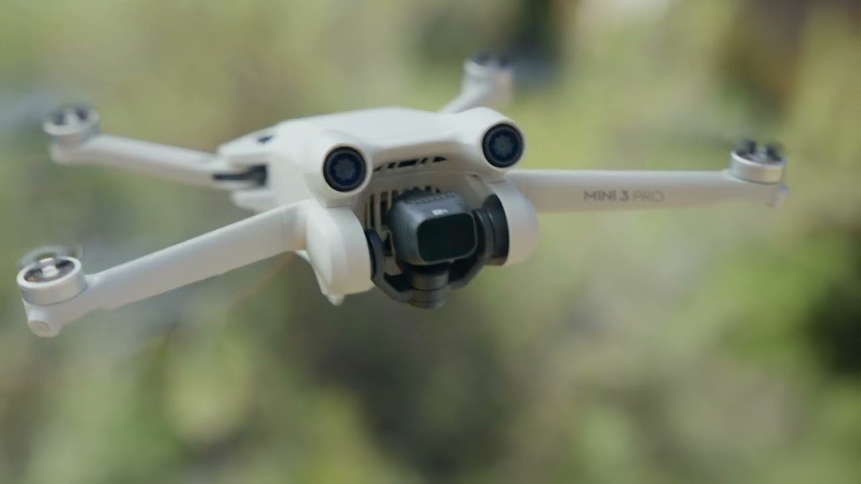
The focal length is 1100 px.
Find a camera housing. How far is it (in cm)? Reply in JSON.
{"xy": [431, 227], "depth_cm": 30.6}
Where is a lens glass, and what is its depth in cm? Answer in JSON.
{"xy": [446, 238], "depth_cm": 30.9}
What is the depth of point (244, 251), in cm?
32.0
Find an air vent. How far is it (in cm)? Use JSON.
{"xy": [409, 163], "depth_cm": 32.8}
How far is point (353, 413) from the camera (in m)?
0.437
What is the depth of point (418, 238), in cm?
30.5
